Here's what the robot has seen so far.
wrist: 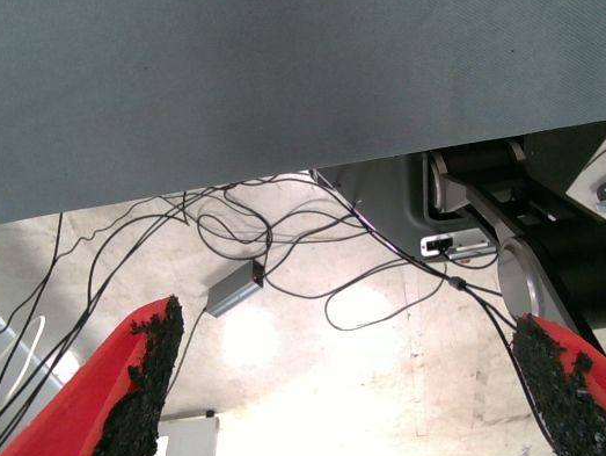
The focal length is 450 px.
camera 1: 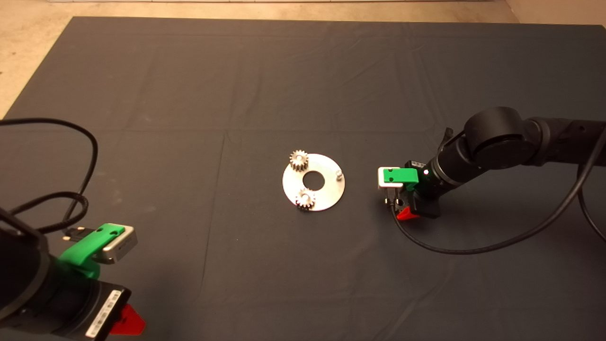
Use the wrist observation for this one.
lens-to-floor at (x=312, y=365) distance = 1841 mm
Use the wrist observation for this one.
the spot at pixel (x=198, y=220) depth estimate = 1349 mm
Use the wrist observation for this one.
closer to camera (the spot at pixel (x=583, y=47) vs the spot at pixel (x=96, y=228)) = the spot at pixel (x=583, y=47)
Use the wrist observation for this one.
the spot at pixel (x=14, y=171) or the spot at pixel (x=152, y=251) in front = the spot at pixel (x=14, y=171)
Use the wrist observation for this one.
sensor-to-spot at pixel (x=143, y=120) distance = 201 mm
